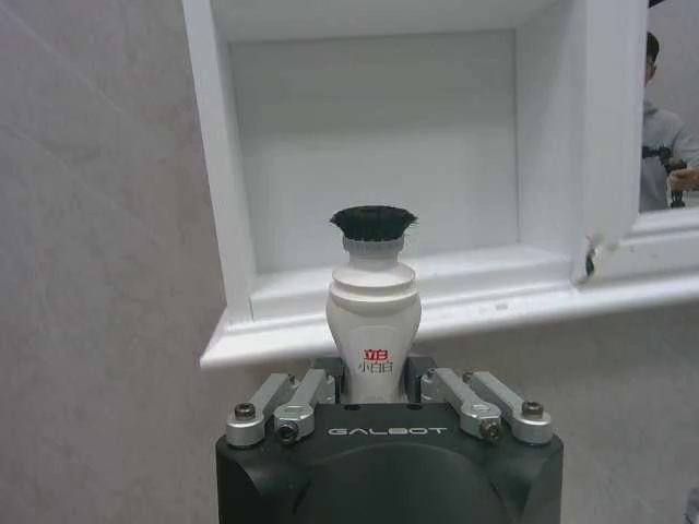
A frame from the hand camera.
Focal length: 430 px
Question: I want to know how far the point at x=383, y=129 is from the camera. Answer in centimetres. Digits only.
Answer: 40.9

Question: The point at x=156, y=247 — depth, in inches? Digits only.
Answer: 15.4

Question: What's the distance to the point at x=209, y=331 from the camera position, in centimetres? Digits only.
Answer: 41.3

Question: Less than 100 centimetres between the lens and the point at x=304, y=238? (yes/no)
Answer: yes

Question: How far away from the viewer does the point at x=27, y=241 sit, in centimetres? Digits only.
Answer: 37.3

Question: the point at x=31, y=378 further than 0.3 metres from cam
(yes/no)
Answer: yes

